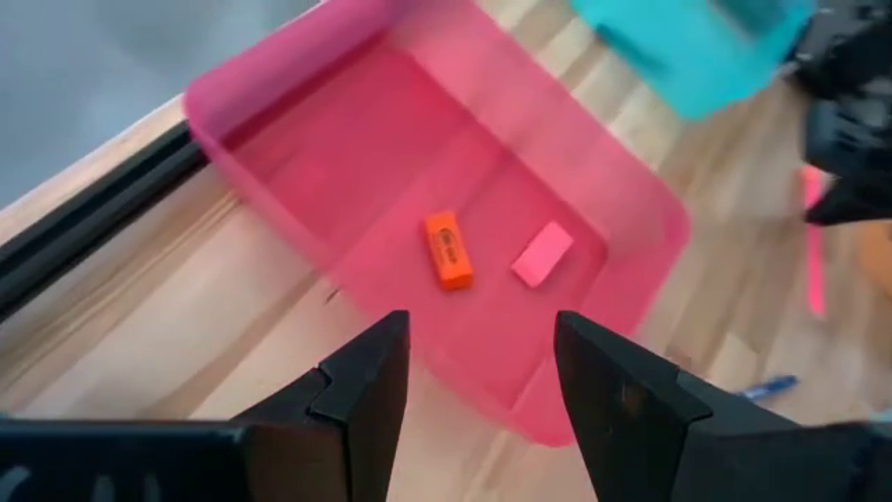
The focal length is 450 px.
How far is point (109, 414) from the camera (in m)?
0.218
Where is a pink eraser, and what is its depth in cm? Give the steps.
Location: (542, 254)
Opposite edges: (528, 244), (555, 266)
Size in pixels = √((555 - 528)² + (266 - 244)²) = 35 px
Real size ≈ 2.5 cm
Distance = focal length × real size / size in pixels = 450 × 2.5 / 35 = 32.1 cm
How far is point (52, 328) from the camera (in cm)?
22.0
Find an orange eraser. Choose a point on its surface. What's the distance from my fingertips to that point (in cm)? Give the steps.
Where the fingertips would meet: at (491, 334), depth ≈ 11.0 cm
Orange eraser: at (446, 248), depth ≈ 29.3 cm
Forward = object depth - fingertip depth = 29.3 - 11.0 = 18.3 cm
Right of the fingertips ≈ -1.2 cm
Down from the fingertips ≈ -2.3 cm
Straight-line distance = √(forward² + right² + down²) = √(18.3² + (-1.2)² + (-2.3)²) = 18.5 cm
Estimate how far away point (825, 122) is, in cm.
34.9
